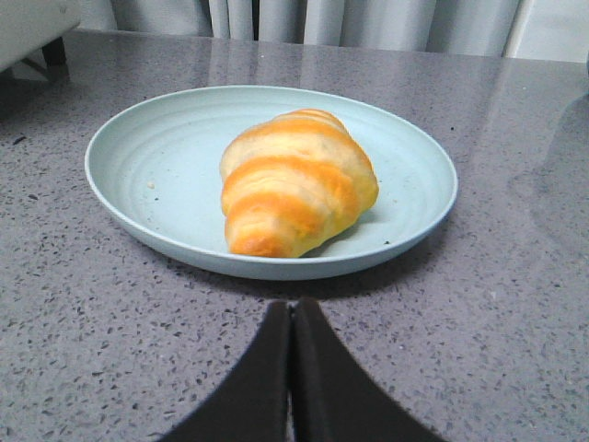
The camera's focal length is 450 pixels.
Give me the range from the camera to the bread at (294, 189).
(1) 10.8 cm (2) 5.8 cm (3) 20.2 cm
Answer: 3
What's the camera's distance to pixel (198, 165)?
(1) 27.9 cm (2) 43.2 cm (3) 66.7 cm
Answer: 1
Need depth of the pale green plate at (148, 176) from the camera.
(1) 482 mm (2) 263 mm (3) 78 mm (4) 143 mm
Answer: 2
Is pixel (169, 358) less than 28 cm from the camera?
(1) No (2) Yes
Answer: 2
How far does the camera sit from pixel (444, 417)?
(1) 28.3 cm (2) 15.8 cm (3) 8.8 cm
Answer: 2
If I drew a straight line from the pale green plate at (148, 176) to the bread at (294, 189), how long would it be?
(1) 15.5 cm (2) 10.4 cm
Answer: 2
